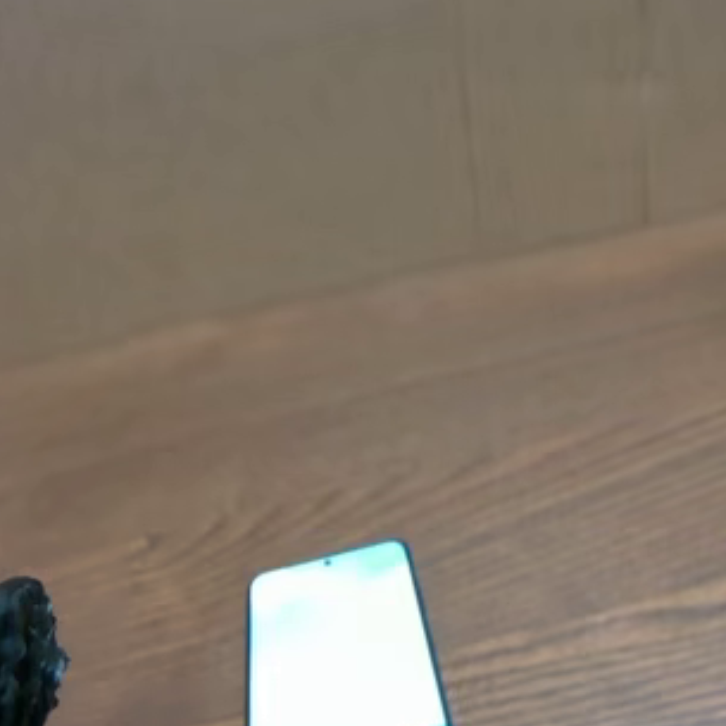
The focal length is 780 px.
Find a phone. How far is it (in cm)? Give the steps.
Location: (346, 691)
Edge pixels: (248, 658), (434, 658)
Size in pixels = 434 - 248 = 186 px
Physical size ~ 7.7 cm
Distance = focal length * physical size / size in pixels = 780 * 7.7 / 186 = 32.3 cm
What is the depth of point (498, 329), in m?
0.542
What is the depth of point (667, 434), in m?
0.416
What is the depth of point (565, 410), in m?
0.447
